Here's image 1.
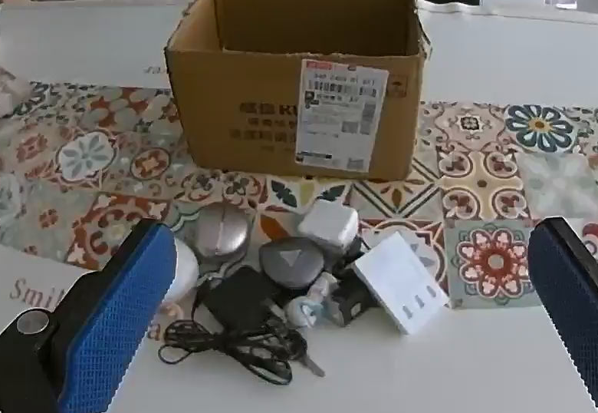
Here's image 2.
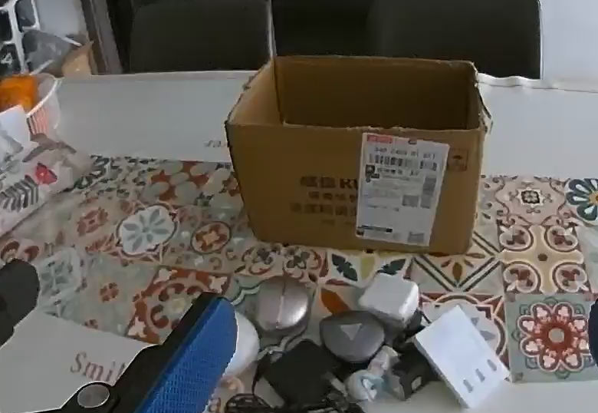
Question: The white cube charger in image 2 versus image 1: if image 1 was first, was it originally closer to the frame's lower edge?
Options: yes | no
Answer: no

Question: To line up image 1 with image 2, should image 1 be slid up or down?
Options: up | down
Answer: down

